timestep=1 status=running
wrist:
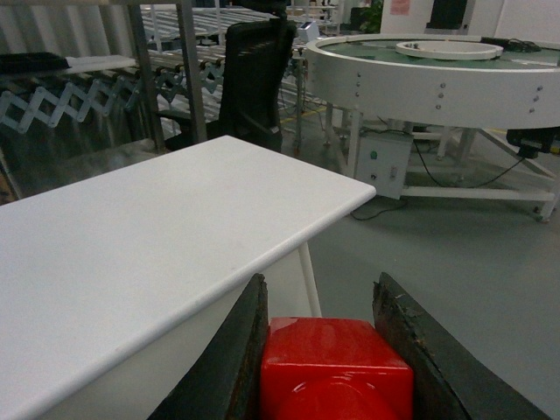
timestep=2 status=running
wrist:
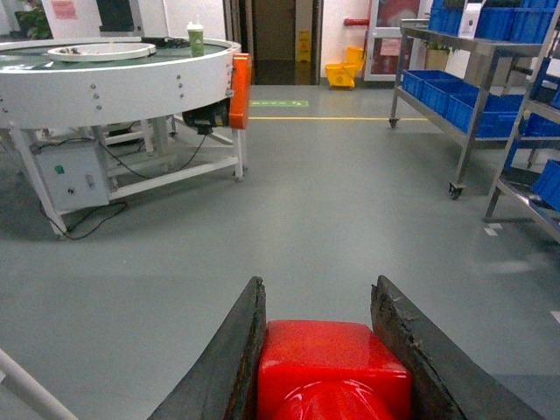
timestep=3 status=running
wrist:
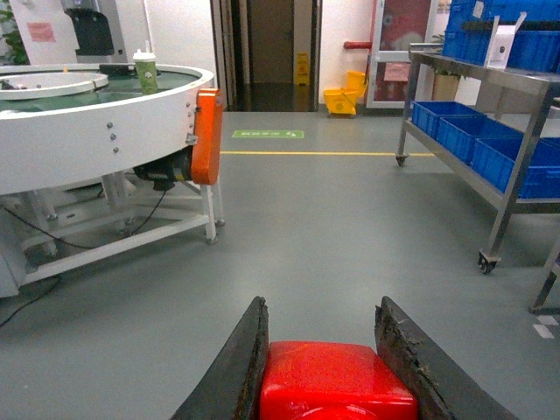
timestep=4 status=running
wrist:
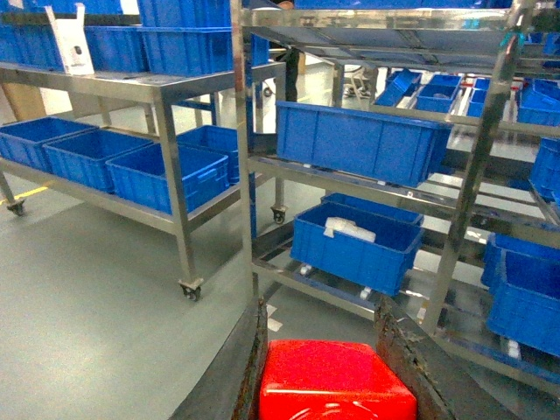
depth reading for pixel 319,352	8.7 cm.
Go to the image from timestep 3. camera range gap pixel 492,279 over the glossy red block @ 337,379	163.4 cm.
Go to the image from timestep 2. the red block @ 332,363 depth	7.3 cm.
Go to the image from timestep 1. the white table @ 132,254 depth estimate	54.7 cm.
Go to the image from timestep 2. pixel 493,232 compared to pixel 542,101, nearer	Pixel 542,101.
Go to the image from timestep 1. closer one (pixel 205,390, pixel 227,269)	Pixel 205,390.
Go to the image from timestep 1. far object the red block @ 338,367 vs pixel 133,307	Pixel 133,307.
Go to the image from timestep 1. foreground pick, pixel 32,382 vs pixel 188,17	Pixel 32,382.
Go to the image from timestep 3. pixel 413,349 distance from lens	7.3 cm.
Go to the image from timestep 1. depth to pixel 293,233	59.4 cm.
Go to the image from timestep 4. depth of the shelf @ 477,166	79.3 cm.
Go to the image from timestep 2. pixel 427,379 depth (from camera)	6.9 cm.
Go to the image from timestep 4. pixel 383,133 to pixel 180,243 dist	87.4 cm.
